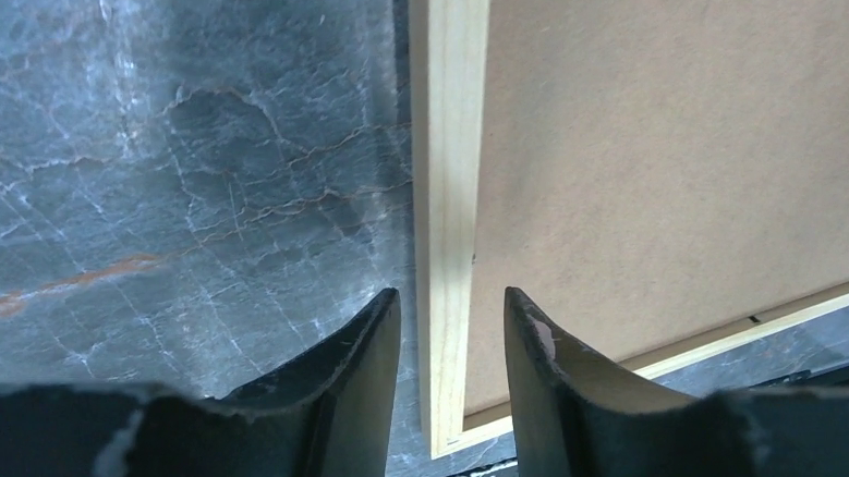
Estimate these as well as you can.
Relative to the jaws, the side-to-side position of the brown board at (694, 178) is 10 cm to the right.
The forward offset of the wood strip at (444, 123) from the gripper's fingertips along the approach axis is 2 cm.
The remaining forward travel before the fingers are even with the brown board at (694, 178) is 6 cm.
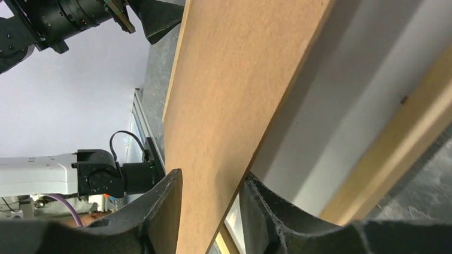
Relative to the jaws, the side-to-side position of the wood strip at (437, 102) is 10 cm to the right.
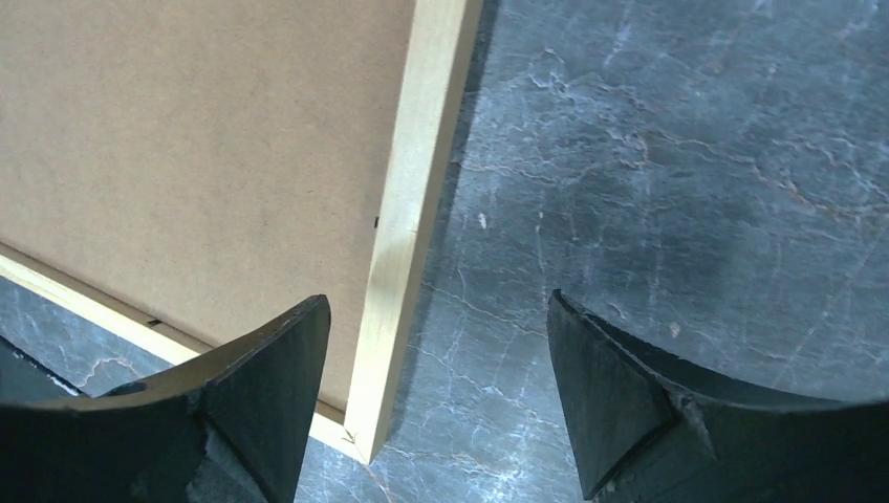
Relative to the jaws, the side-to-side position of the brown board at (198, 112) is 10 cm to the left.
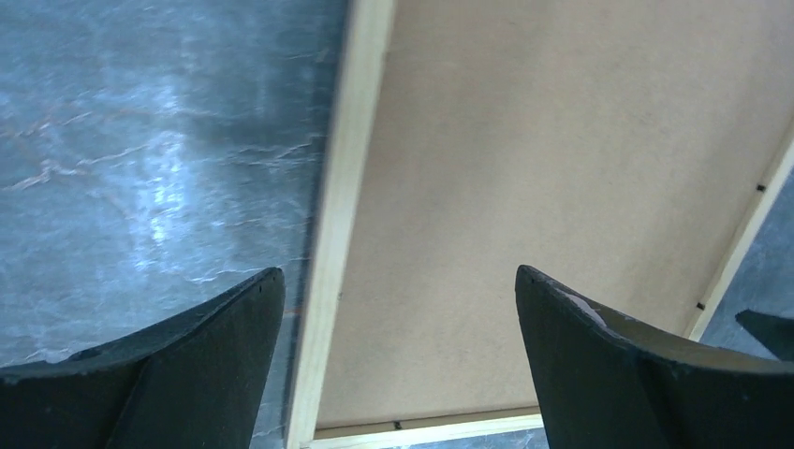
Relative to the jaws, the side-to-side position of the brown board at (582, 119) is 11 cm to the right.
